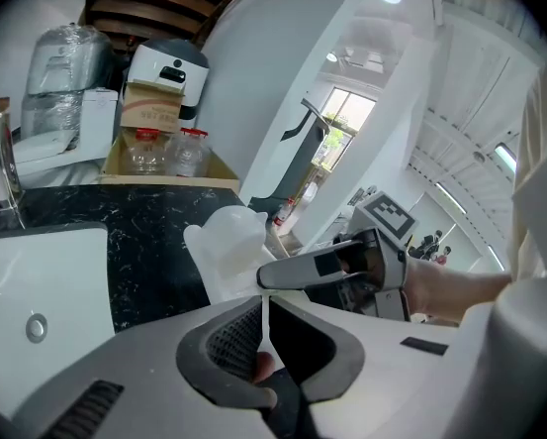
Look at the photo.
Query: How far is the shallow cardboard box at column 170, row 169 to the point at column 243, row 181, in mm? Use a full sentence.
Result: The Euclidean distance from the shallow cardboard box at column 170, row 169 to the point at column 243, row 181 measures 425 millimeters.
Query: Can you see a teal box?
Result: no
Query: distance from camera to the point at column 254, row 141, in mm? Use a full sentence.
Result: The point at column 254, row 141 lies at roughly 650 millimeters from the camera.
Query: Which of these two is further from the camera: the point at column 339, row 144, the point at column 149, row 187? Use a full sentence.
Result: Between the point at column 339, row 144 and the point at column 149, row 187, the object deeper in the scene is the point at column 339, row 144.
